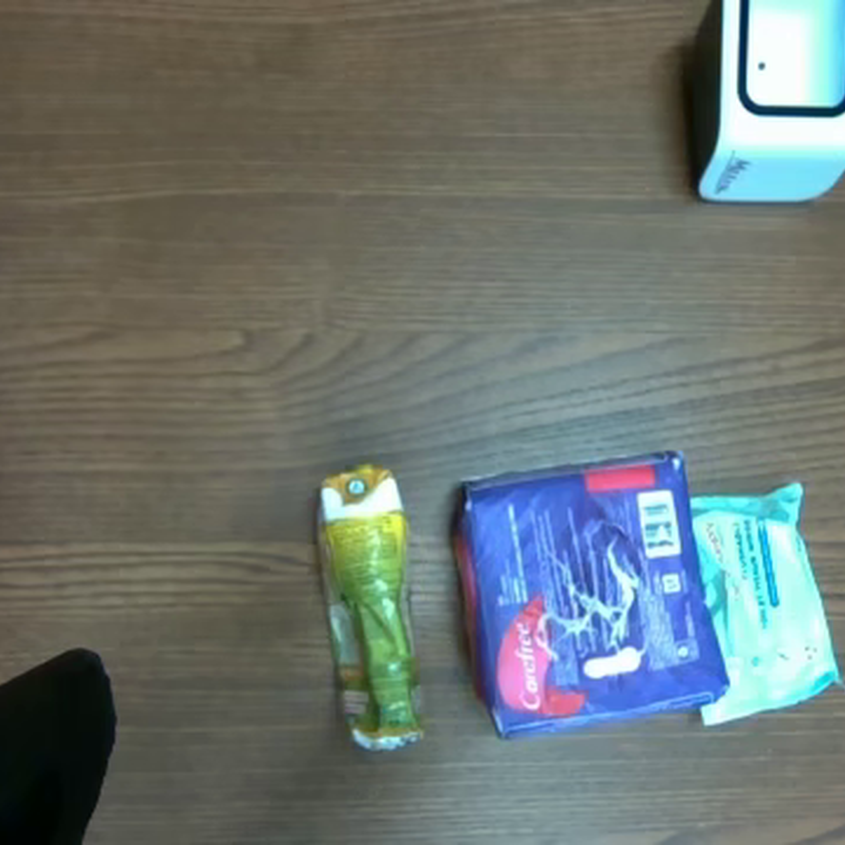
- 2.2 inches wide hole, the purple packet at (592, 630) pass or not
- no
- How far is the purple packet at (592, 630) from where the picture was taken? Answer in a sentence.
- The z-distance from the camera to the purple packet at (592, 630) is 0.376 metres.
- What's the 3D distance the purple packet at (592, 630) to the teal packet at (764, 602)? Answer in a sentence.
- Between the purple packet at (592, 630) and the teal packet at (764, 602), the distance is 0.106 metres.
